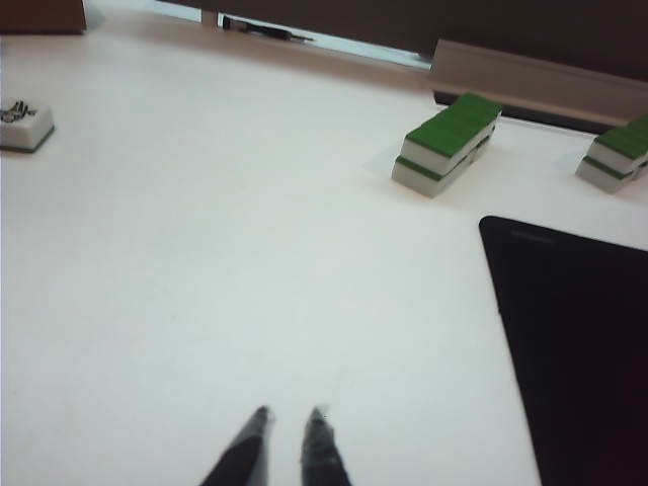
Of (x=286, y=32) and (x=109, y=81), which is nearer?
(x=109, y=81)

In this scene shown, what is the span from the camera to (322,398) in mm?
229

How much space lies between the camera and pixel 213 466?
7.69 inches

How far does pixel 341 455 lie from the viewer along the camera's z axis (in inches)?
8.21

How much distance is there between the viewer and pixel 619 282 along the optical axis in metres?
0.35

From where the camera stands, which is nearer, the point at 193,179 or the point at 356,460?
the point at 356,460

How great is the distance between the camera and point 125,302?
0.831 feet

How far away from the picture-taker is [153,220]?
310mm

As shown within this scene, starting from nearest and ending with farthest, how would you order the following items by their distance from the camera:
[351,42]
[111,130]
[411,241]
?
1. [411,241]
2. [111,130]
3. [351,42]

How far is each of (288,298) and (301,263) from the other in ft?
0.11

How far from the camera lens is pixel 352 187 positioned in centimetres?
39.0

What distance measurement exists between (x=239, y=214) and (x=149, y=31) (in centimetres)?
39.7

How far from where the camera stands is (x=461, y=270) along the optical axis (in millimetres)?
329

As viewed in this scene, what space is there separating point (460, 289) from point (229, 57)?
1.413 feet

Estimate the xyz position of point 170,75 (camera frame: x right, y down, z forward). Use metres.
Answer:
(-0.176, -0.183, 0.501)

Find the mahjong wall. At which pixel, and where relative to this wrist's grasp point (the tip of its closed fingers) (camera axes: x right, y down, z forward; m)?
(444, 143), offset (0.104, -0.123, 0.293)

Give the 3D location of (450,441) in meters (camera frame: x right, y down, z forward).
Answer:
(0.057, 0.096, 0.223)

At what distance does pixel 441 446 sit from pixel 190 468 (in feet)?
0.38
